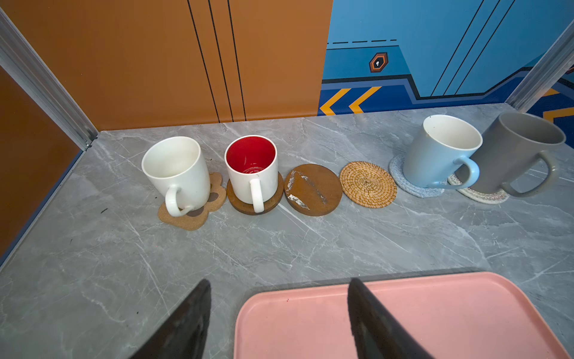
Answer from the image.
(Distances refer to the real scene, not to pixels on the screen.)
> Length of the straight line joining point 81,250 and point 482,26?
897 mm
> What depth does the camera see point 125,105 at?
499 mm
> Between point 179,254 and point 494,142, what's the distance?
532 mm
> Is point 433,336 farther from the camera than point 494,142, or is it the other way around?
point 494,142
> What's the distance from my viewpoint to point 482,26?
455 mm
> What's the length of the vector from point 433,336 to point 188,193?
367 mm
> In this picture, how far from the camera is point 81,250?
322 mm
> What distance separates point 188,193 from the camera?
302 mm
